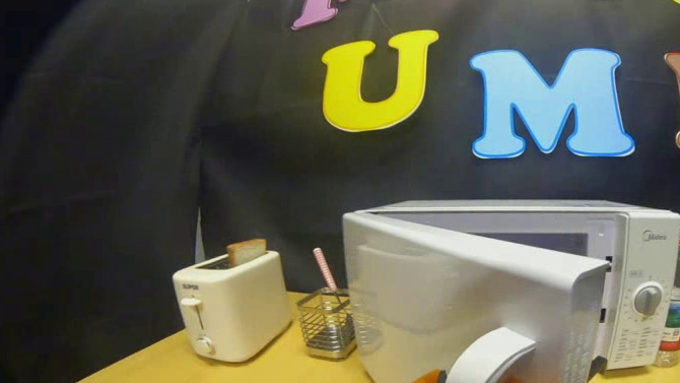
camera to the white microwave seen at [637, 271] longer than camera to the white toaster seen at [230, 307]? Yes or no? no
how far away is the point at [580, 212] from the camera in this shot
(in centimetres) Leave out the unit. 29.7
the point at [222, 327] or the point at [291, 110] nearer to camera point at [222, 327]
how far apart the white microwave seen at [637, 271] and the point at [639, 105]
(in centimetres) Leave out the unit. 49.6
how far is the point at [580, 212] from the white toaster seen at [230, 307] in real life
(in centimetres) Leave out the unit. 50.9
